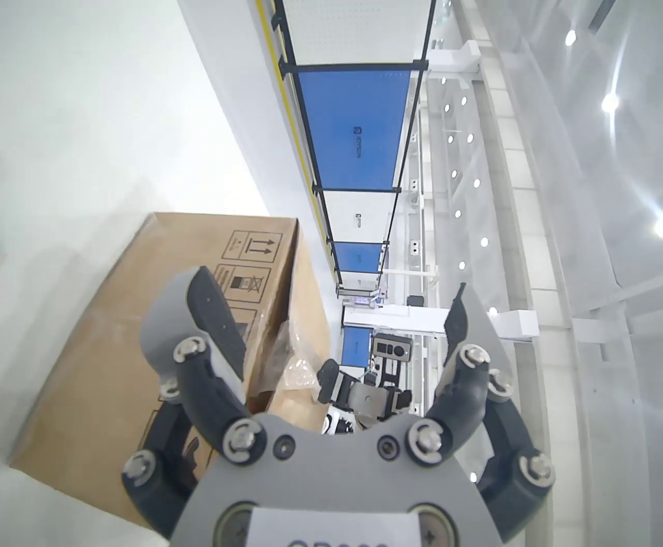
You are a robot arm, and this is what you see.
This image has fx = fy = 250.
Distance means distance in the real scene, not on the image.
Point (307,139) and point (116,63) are 2.661 meters apart.
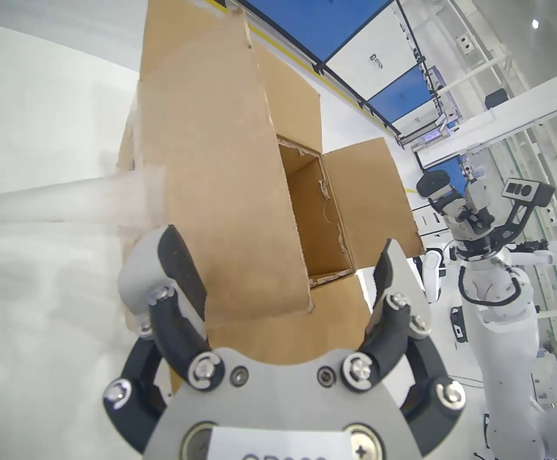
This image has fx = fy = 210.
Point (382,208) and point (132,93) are 0.490 meters apart.
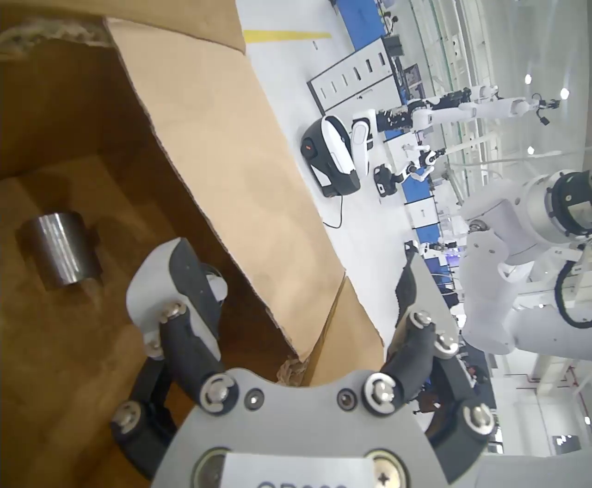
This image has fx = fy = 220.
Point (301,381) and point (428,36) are 9.145 meters apart.
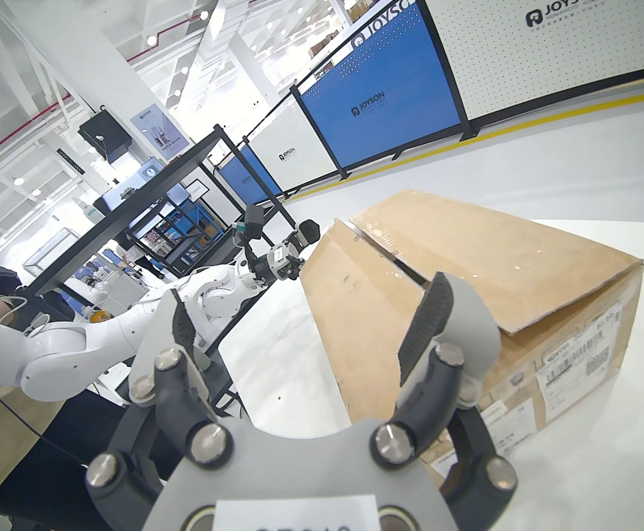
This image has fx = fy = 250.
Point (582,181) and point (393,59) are 1.565 meters apart.
